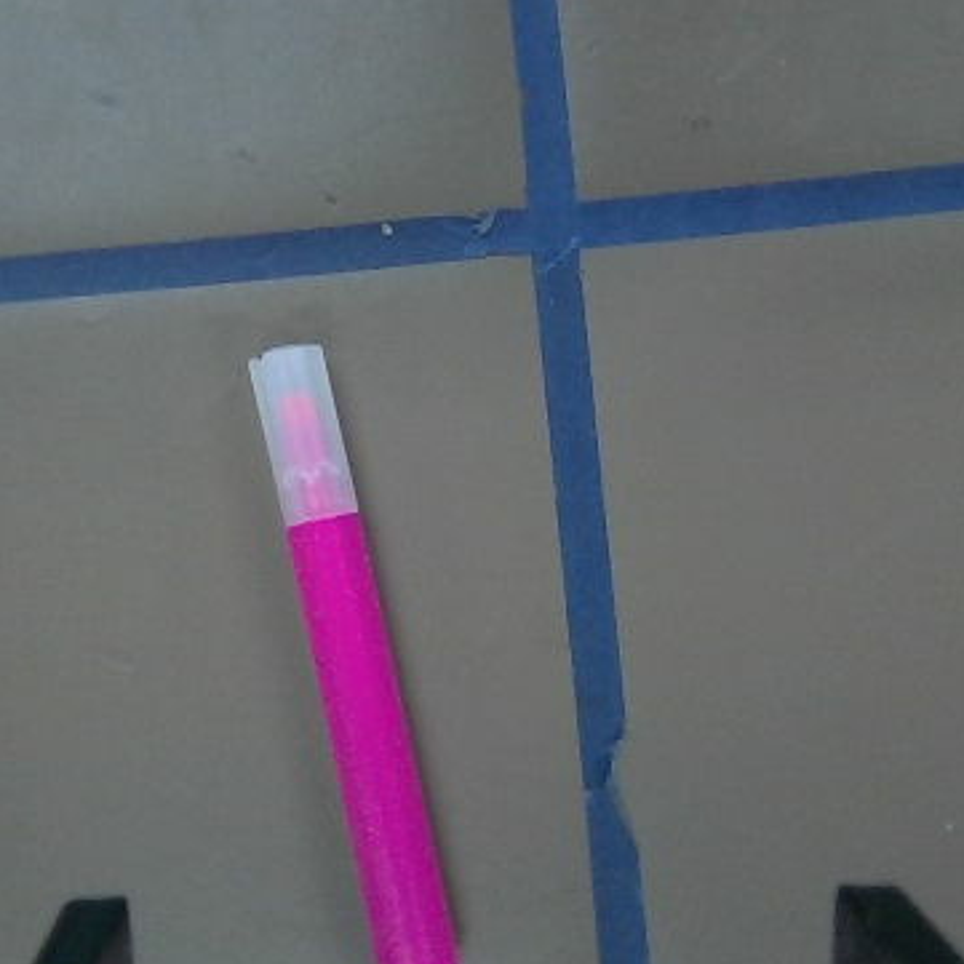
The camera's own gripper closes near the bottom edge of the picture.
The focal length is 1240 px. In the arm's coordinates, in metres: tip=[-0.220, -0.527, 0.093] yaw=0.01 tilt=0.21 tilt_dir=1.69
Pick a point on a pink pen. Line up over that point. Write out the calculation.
Pink pen: pixel (388, 818)
Going straight down, the gripper lands at: (457, 813)
Offset right in the picture ≈ -0.014 m
Offset up in the picture ≈ 0.001 m
Picture right, in the arm's axes = (cos(yaw), sin(yaw)) = (cos(0.01), sin(0.01)) = (1.000, 0.010)
Picture up, in the arm's axes = (-sin(yaw), cos(yaw)) = (-0.010, 1.000)
Move = offset right × picture right + offset up × picture up = -0.014 × (1.000, 0.010) + 0.001 × (-0.010, 1.000) = (-0.014, 0.001) m
Target = tip + move = (-0.220, -0.527) + (-0.014, 0.001) = (-0.234, -0.526) m
Length of the move = √((-0.014)² + 0.001²) = 0.014 m
Already lined up (within 0.02 m)? 0.014 < 0.02, so yes
